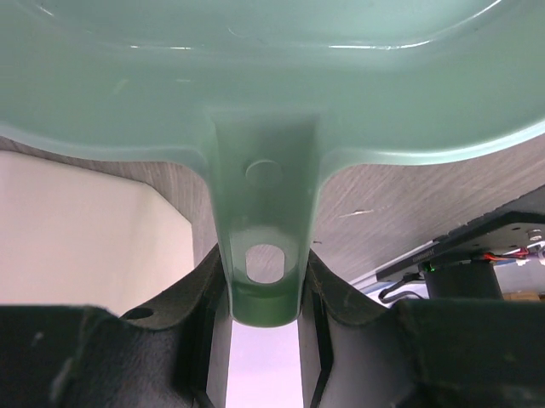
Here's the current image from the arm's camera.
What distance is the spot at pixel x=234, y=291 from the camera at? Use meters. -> 0.089 meters
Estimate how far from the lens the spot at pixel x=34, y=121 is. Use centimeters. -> 6.5 centimeters
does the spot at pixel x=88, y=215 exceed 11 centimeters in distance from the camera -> yes
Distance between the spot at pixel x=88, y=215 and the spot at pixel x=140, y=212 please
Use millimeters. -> 25 millimeters
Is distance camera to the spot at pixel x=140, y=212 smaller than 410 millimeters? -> yes
